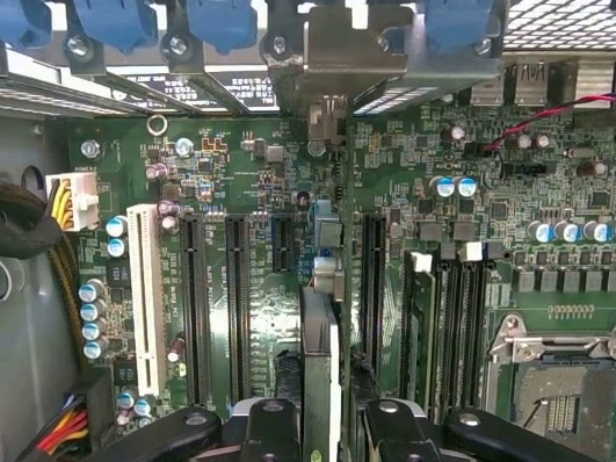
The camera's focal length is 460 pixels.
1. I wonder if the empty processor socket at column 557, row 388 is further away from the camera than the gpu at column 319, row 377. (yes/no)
yes
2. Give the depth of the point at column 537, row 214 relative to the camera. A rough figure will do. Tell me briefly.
The depth is 21 cm.
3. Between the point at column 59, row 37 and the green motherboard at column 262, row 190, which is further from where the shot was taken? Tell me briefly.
I'd go with the green motherboard at column 262, row 190.
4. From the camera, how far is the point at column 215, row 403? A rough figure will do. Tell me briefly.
Estimated at 22 cm.
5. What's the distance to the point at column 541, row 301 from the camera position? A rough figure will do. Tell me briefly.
Its depth is about 22 cm.
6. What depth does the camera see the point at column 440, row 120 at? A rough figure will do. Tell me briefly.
The depth is 20 cm.
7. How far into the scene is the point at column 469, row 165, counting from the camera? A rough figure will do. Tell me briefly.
It's roughly 20 cm from the lens.
